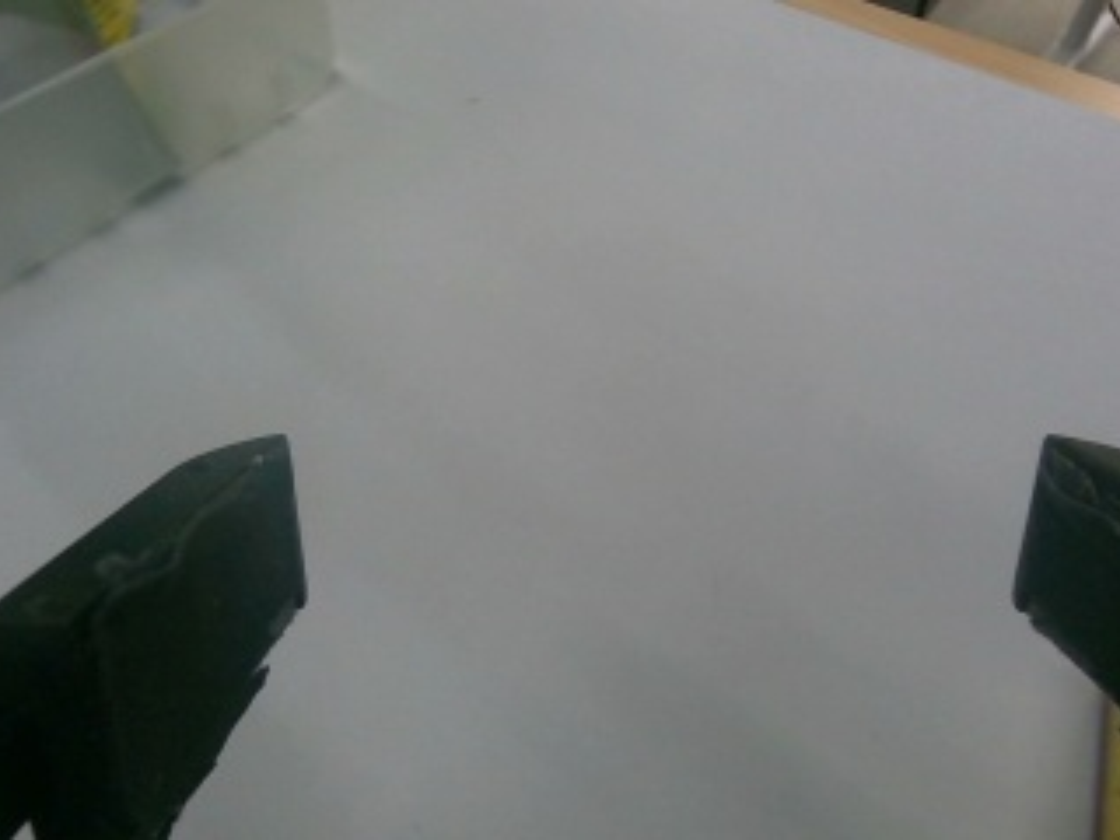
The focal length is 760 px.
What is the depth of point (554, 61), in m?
0.299
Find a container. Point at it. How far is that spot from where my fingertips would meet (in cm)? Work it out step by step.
Where the fingertips would meet: pixel (650, 463), depth ~ 11.2 cm
Container: pixel (75, 159), depth ~ 22.5 cm
Ahead = object depth - fingertip depth = 22.5 - 11.2 = 11.3 cm
Right of the fingertips ~ -16.3 cm
Down from the fingertips ~ -8.4 cm
Straight-line distance = sqrt(ahead**2 + right**2 + down**2) = sqrt(11.3**2 + (-16.3)**2 + (-8.4)**2) = 21.5 cm
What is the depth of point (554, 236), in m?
0.243
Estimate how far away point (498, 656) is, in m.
0.167
